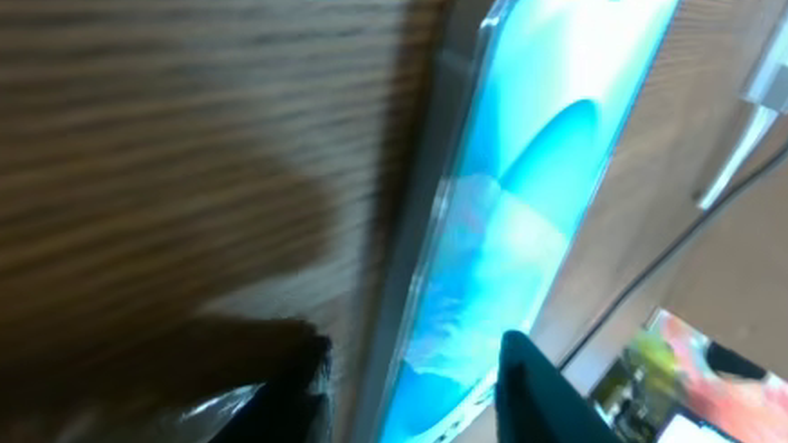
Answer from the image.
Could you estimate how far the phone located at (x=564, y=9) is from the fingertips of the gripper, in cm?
about 6.0 centimetres
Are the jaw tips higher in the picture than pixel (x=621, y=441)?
yes
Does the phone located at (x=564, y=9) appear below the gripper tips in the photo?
no
